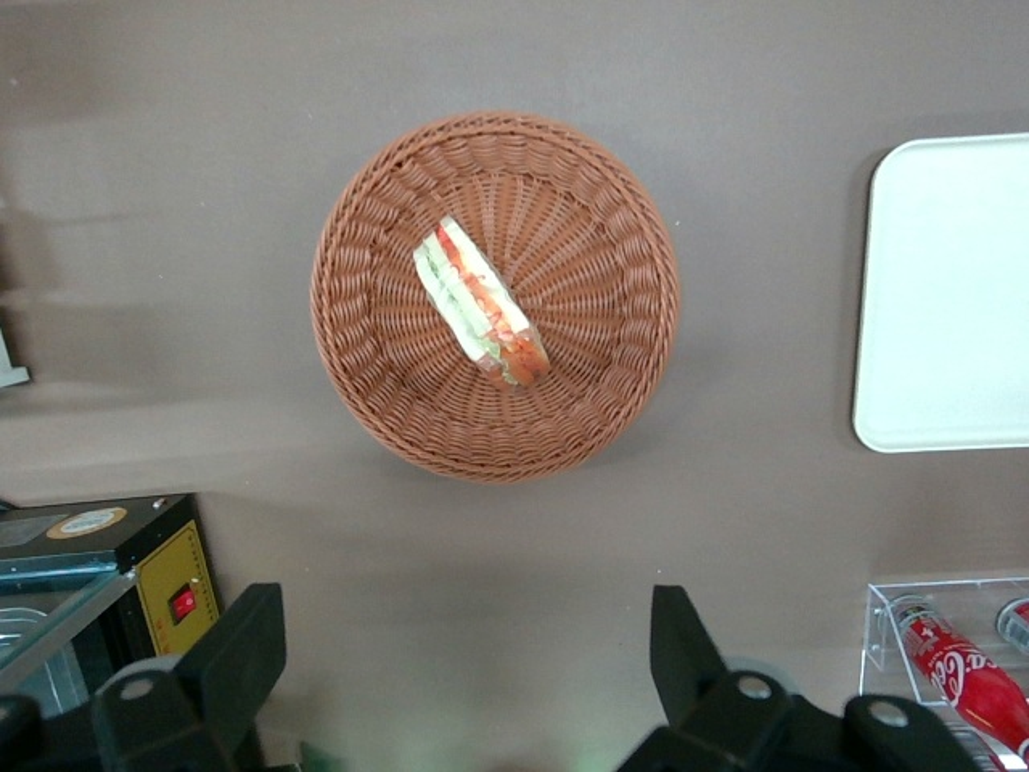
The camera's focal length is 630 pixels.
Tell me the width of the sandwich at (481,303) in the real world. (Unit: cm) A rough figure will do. About 5 cm
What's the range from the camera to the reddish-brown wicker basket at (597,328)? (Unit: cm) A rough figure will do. About 54 cm
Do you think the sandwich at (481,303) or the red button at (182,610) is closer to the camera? The sandwich
